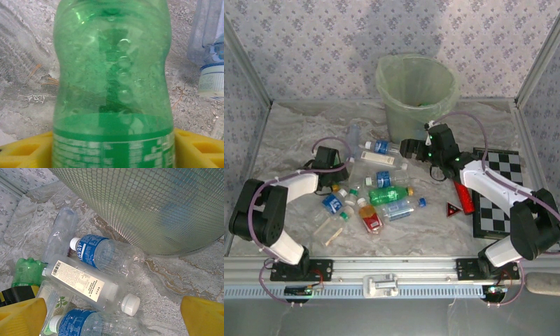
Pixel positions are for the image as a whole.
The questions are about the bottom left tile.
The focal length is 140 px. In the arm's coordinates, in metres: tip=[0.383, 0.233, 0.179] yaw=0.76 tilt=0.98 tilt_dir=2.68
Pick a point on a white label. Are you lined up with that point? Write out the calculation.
White label: at (84, 283)
Spot straight below the gripper: (158, 311)
Gap right in the image ≈ -0.105 m
Gap up in the image ≈ 0.046 m
Image right, in the arm's axes = (cos(yaw), sin(yaw)) = (cos(0.76), sin(0.76)) = (0.725, 0.689)
Image up, in the arm's axes = (-sin(yaw), cos(yaw)) = (-0.689, 0.725)
Move = gap right * image right + gap up * image up = -0.105 * (0.725, 0.689) + 0.046 * (-0.689, 0.725) = (-0.108, -0.039) m
Goal = tip + move = (0.383, 0.233) + (-0.108, -0.039) = (0.275, 0.194) m
Length of the move = sqrt((-0.108)^2 + (-0.039)^2) = 0.115 m
Lined up (within 0.02 m)? 0.115 >= 0.02, so no
